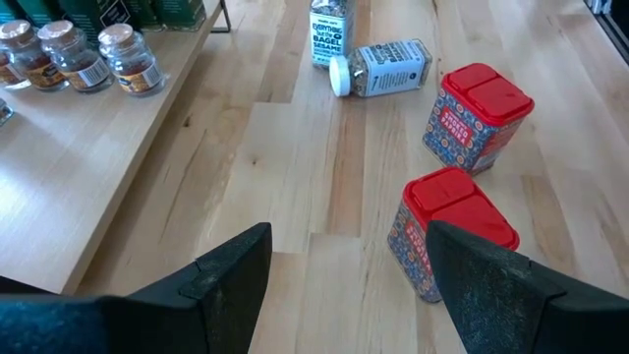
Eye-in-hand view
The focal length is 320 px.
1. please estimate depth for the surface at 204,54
43.6 centimeters
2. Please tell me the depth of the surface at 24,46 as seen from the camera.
29.5 centimeters
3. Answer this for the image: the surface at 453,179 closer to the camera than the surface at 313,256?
Yes
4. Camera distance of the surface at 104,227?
24.9 centimeters
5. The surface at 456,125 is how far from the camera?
27.9 centimeters
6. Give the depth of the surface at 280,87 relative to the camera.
39.2 centimeters
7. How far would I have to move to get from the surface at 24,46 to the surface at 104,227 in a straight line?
19.9 centimeters
